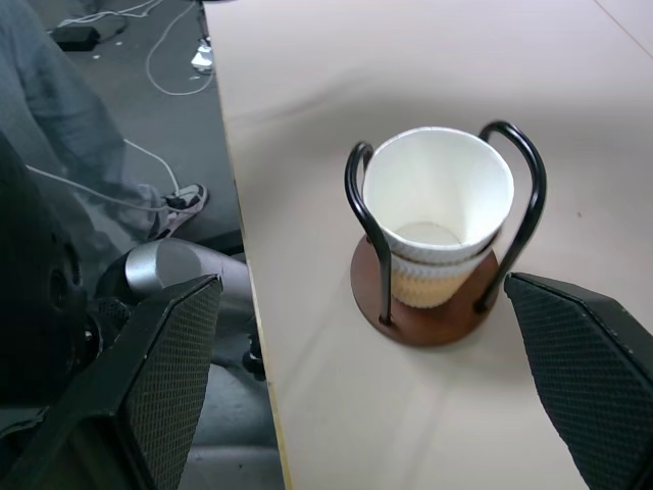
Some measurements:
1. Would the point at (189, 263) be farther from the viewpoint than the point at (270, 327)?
Yes
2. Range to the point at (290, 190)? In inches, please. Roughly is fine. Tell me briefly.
The depth of the point at (290, 190) is 14 inches.
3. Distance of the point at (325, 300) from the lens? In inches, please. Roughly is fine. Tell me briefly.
In this image, the depth of the point at (325, 300) is roughly 12 inches.
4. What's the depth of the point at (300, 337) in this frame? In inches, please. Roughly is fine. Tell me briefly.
Along the camera's viewing axis, the point at (300, 337) is 11 inches out.
